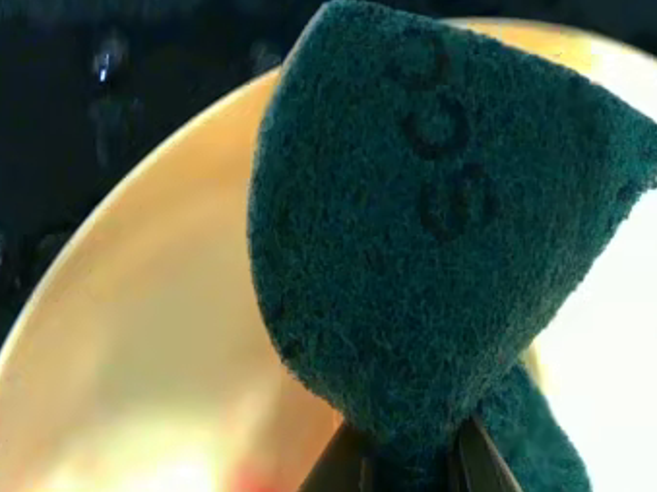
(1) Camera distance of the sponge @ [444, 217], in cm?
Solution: 7.9 cm
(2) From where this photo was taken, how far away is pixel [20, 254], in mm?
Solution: 113 mm
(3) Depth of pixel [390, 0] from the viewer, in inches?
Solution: 4.9 in
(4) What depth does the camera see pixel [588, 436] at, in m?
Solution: 0.143 m
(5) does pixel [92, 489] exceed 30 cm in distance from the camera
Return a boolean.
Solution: false
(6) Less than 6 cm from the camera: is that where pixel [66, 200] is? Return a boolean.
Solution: false
